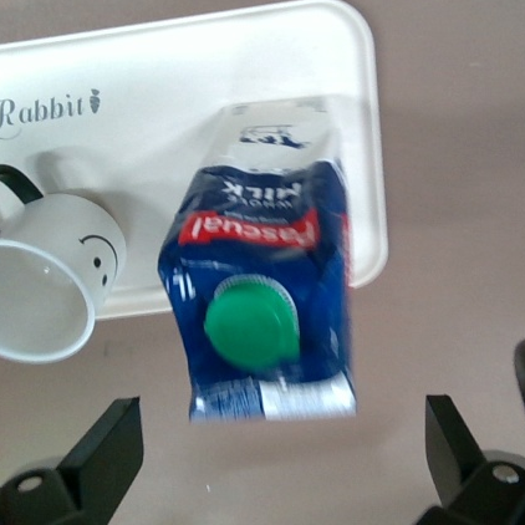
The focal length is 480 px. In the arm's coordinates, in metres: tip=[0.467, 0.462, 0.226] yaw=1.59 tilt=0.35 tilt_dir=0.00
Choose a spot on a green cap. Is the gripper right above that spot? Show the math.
Green cap: at (253, 319)
Going straight down, the gripper lands at: (286, 356)
Offset right in the image: about -0.012 m
Offset up in the image: about 0.017 m
Image right, in the arm's axes = (cos(yaw), sin(yaw)) = (cos(1.59), sin(1.59)) = (-0.019, 1.000)
Image up, in the arm's axes = (-sin(yaw), cos(yaw)) = (-1.000, -0.019)
Move = offset right * image right + offset up * image up = -0.012 * (-0.019, 1.000) + 0.017 * (-1.000, -0.019) = (-0.017, -0.012) m
Target = tip + move = (0.467, 0.462) + (-0.017, -0.012) = (0.450, 0.450) m
Length of the move = sqrt((-0.017)^2 + (-0.012)^2) = 0.021 m
Lined up (within 0.02 m)? 0.021 >= 0.02, so no
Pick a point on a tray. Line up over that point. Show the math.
Tray: at (103, 113)
Going straight down, the gripper lands at: (286, 356)
Offset right in the image: about -0.136 m
Offset up in the image: about 0.048 m
Image right, in the arm's axes = (cos(yaw), sin(yaw)) = (cos(1.59), sin(1.59)) = (-0.019, 1.000)
Image up, in the arm's axes = (-sin(yaw), cos(yaw)) = (-1.000, -0.019)
Move = offset right * image right + offset up * image up = -0.136 * (-0.019, 1.000) + 0.048 * (-1.000, -0.019) = (-0.045, -0.137) m
Target = tip + move = (0.467, 0.462) + (-0.045, -0.137) = (0.422, 0.325) m
Length of the move = sqrt((-0.045)^2 + (-0.137)^2) = 0.144 m
Lined up already (within 0.02 m)? 0.144 >= 0.02, so no
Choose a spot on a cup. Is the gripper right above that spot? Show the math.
Cup: at (23, 289)
Going straight down, the gripper lands at: (286, 356)
Offset right in the image: about -0.205 m
Offset up in the image: about -0.072 m, after correcting for the viewing angle (in raw pixels, the point is above the landing spot)
Image right, in the arm's axes = (cos(yaw), sin(yaw)) = (cos(1.59), sin(1.59)) = (-0.019, 1.000)
Image up, in the arm's axes = (-sin(yaw), cos(yaw)) = (-1.000, -0.019)
Move = offset right * image right + offset up * image up = -0.205 * (-0.019, 1.000) + (-0.072) * (-1.000, -0.019) = (0.076, -0.204) m
Target = tip + move = (0.467, 0.462) + (0.076, -0.204) = (0.543, 0.258) m
Length of the move = sqrt(0.076^2 + (-0.204)^2) = 0.218 m
Lined up (within 0.02 m)? 0.218 >= 0.02, so no
